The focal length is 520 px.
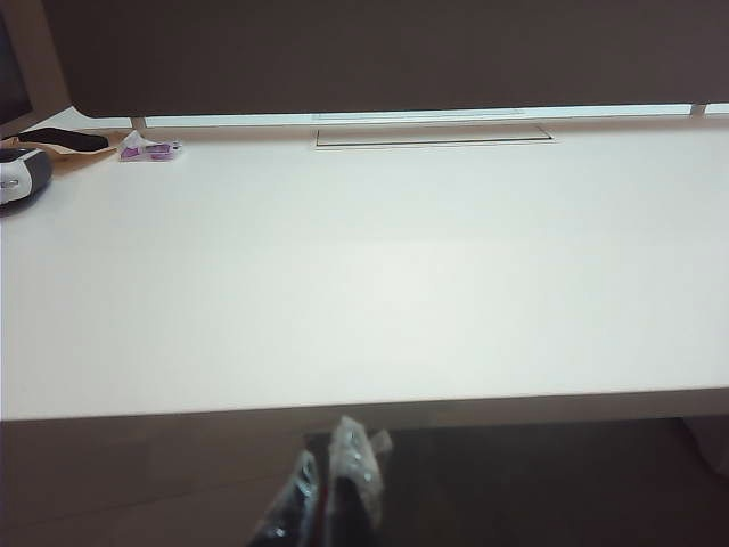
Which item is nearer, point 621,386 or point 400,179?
point 621,386

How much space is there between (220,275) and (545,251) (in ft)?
0.974

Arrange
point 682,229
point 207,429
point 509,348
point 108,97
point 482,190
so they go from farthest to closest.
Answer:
point 108,97 > point 482,190 > point 682,229 > point 509,348 > point 207,429

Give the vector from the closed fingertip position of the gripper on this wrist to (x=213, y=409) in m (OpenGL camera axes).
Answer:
(-0.087, -0.043, -0.216)

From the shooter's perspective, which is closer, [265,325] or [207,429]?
[207,429]

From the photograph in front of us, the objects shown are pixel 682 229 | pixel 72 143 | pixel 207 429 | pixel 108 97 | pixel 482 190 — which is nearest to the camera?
pixel 207 429

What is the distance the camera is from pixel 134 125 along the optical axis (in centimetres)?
88.7

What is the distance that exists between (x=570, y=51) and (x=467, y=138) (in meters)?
0.242

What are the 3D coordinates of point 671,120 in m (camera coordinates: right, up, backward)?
(0.510, 0.266, -0.892)

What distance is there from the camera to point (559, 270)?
45.4cm

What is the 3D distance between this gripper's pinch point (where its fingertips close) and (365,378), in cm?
24.0

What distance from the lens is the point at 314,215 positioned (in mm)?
563

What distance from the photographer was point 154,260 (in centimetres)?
47.7

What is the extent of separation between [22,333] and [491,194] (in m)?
0.479

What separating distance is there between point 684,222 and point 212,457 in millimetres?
501

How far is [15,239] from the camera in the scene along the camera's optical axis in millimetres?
518

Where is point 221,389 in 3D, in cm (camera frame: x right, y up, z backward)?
(-9.6, -7.2, -32.6)

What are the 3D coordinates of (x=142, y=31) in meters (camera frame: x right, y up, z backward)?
(-0.356, 0.375, -0.800)

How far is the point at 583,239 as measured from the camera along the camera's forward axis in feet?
1.658

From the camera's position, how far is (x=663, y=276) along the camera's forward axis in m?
0.442

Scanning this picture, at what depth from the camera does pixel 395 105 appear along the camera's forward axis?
892 millimetres

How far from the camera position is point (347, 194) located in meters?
0.617

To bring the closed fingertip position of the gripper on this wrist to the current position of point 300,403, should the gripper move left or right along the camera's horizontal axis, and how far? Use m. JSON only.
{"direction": "left", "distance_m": 0.036}

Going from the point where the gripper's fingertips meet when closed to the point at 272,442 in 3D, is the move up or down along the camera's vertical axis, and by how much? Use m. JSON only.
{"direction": "down", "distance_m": 0.066}

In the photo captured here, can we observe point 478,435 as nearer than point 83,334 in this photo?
Yes

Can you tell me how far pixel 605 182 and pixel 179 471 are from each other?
562mm

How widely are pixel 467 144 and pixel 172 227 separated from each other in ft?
1.497
